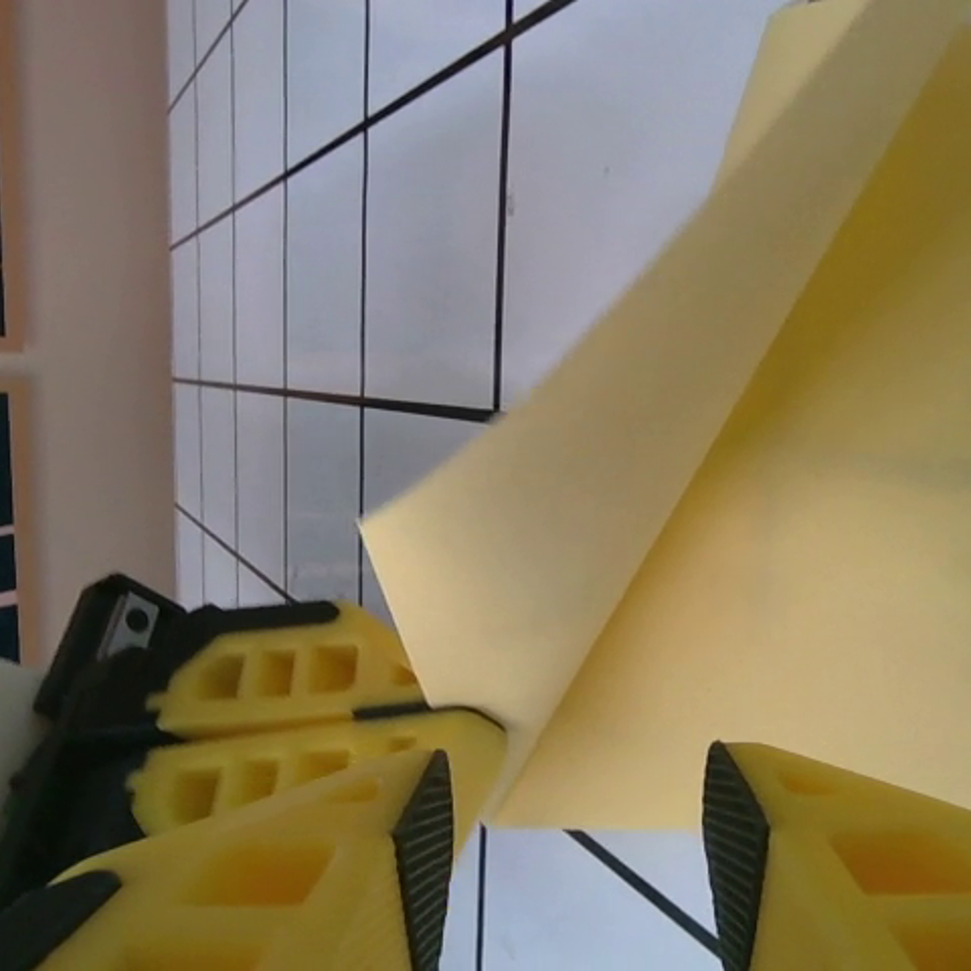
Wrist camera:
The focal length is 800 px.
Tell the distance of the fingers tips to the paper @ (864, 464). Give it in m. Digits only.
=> 0.070
